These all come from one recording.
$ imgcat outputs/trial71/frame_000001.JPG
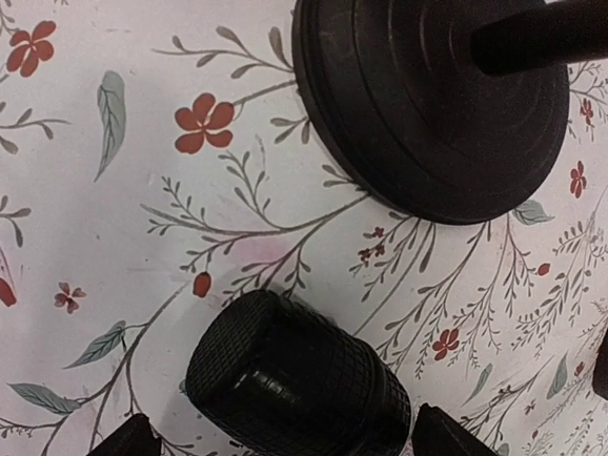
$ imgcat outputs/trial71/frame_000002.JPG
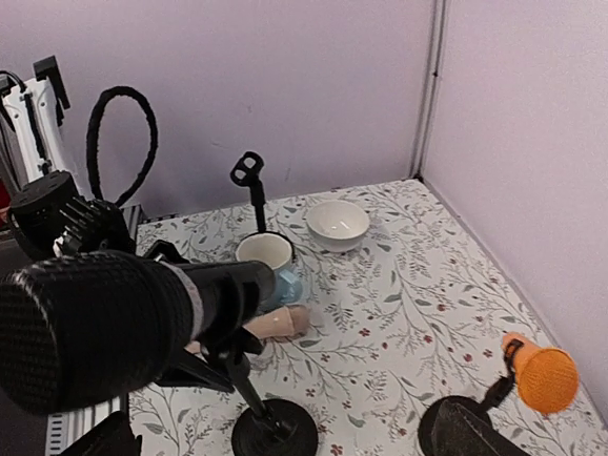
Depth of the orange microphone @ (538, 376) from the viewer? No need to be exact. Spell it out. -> twenty centimetres
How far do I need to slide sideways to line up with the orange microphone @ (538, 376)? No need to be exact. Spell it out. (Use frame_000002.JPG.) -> right eighteen centimetres
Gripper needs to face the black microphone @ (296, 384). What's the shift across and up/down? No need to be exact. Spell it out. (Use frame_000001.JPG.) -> right zero centimetres, up three centimetres
